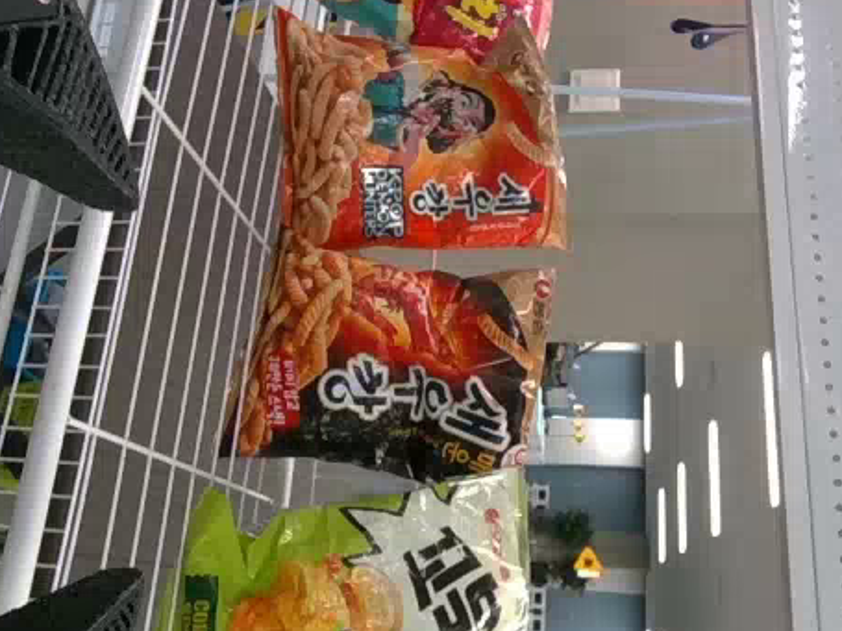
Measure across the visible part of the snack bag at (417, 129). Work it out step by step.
Real size ≈ 19.4 cm
Edge pixels: (285, 129), (556, 129)
Apparent size = 556 - 285 = 271 px
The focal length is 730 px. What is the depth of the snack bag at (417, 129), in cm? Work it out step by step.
Depth = focal length * real size / apparent size = 730 * 19.4 / 271 = 52.3 cm
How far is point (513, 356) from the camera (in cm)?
47.5
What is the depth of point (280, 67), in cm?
50.9
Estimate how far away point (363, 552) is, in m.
0.413
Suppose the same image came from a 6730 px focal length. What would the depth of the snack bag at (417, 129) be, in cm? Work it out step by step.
Depth = focal length * real size / apparent size = 6730 * 19.4 / 271 = 481.8 cm
